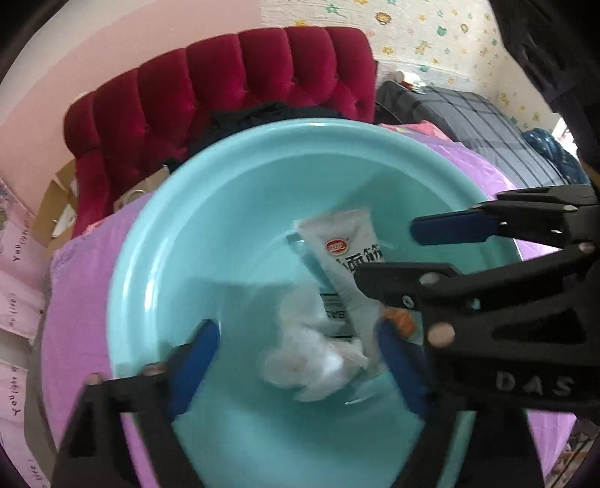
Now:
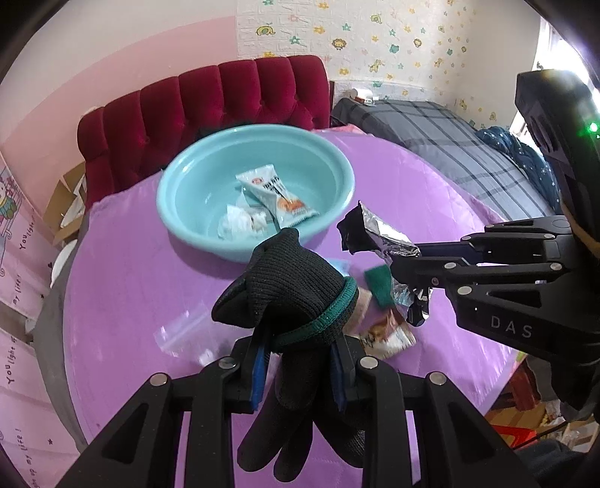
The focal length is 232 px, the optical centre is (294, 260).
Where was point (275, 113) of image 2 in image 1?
[311, 94]
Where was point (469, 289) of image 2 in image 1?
moved
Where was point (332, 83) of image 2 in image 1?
[376, 62]
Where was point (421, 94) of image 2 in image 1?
[466, 83]
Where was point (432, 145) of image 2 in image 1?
[489, 148]
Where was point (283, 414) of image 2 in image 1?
moved
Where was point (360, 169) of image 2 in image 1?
hidden
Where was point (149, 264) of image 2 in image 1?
hidden
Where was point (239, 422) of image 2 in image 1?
out of view
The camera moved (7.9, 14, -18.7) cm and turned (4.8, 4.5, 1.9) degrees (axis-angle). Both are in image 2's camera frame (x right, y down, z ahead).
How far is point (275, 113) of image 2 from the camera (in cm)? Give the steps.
Same point in image 1: (311, 94)
Lens distortion: too large to triangulate
Depth ≈ 99.0 cm
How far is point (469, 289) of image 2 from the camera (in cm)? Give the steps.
Same point in image 1: it moved, so can't triangulate
Depth ≈ 11.9 cm
